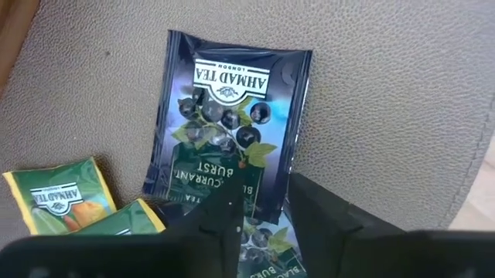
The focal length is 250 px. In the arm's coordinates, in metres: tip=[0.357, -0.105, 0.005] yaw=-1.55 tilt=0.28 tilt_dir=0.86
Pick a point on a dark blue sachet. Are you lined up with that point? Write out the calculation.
Dark blue sachet: at (228, 131)
Spot straight below the gripper: (269, 183)
Error right in the image: about -0.019 m
Error up in the image: about 0.021 m
Image right, in the arm's axes = (cos(yaw), sin(yaw)) = (cos(-1.55), sin(-1.55)) = (0.021, -1.000)
Image up, in the arm's axes = (-sin(yaw), cos(yaw)) = (1.000, 0.021)
Move = error right * image right + error up * image up = -0.019 * (0.021, -1.000) + 0.021 * (1.000, 0.021) = (0.021, 0.019) m
New position = tip + move = (0.357, -0.105) + (0.021, 0.019) = (0.378, -0.086) m
Length of the move = sqrt(0.021^2 + 0.019^2) = 0.028 m
Lined up (within 0.02 m)? 0.028 >= 0.02, so no
